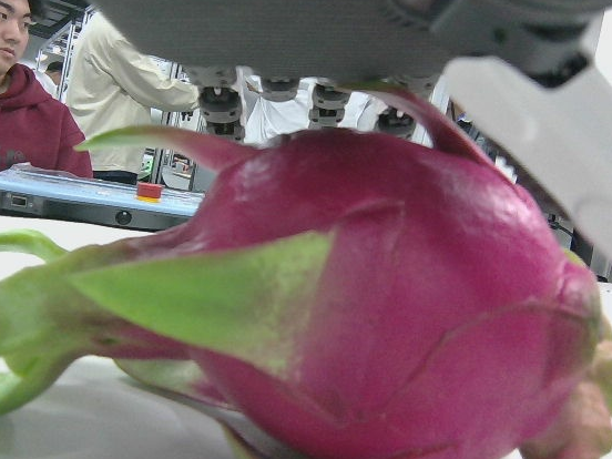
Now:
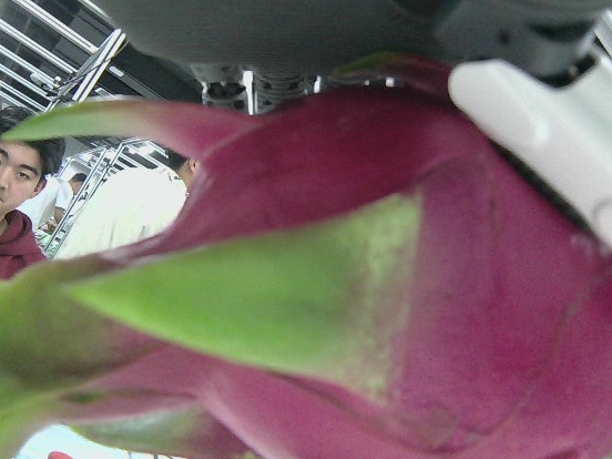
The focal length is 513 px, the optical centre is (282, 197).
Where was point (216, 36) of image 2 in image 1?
moved
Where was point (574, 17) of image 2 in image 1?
on the gripper
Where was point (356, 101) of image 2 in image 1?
moved
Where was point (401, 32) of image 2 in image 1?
moved
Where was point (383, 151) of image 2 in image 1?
moved
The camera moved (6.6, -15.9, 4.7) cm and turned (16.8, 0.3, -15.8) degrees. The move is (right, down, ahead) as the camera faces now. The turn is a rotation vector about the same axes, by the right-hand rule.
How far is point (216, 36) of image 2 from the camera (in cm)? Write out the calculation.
Match in image 1: it moved, so can't triangulate
Depth ≈ 10.0 cm
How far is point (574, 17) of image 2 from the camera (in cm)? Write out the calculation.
Match in image 1: it moves with the camera, so can't triangulate
Depth ≈ 8.1 cm
